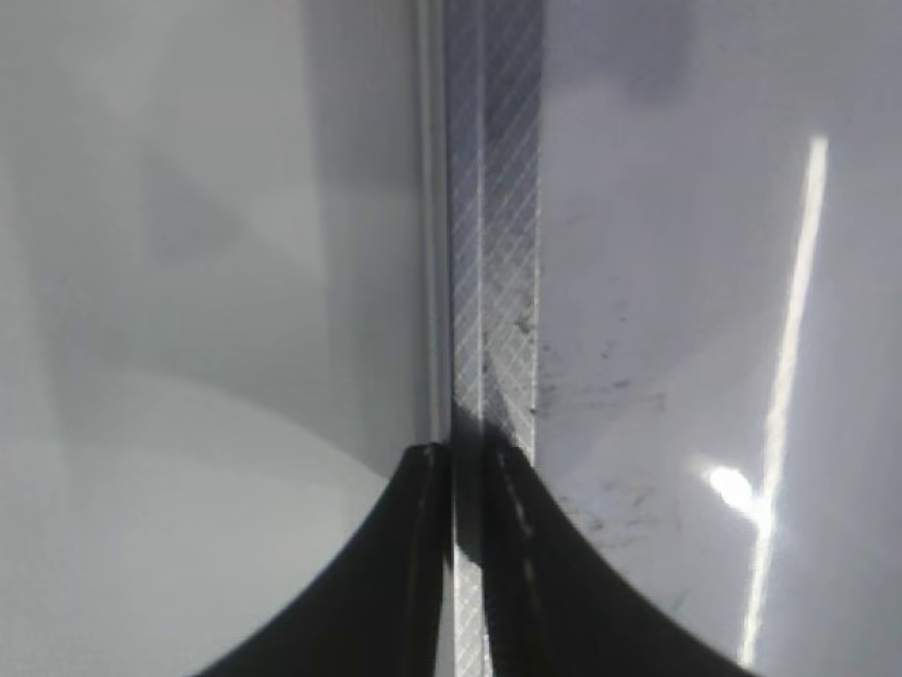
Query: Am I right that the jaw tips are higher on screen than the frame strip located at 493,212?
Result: no
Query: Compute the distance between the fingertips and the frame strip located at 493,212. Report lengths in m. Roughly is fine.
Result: 0.05
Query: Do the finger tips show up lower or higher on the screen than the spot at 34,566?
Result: higher
